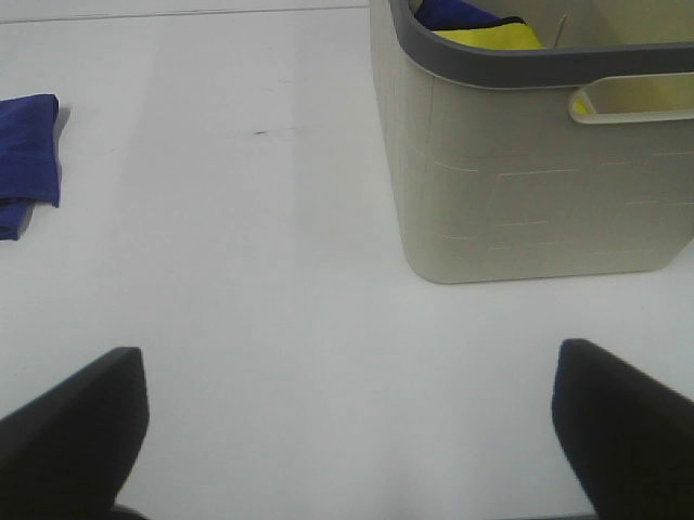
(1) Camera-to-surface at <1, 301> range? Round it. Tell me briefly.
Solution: About 43 centimetres.
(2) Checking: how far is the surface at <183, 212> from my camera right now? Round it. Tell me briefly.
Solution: It's 48 centimetres away.
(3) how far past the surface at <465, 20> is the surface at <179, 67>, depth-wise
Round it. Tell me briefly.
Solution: Roughly 9 centimetres farther from the camera.
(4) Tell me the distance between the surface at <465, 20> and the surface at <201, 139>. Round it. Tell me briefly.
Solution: Close to 29 centimetres.
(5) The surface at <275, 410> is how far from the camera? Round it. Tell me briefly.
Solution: Roughly 37 centimetres from the viewpoint.
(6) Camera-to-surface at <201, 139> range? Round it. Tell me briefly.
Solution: That's 54 centimetres.
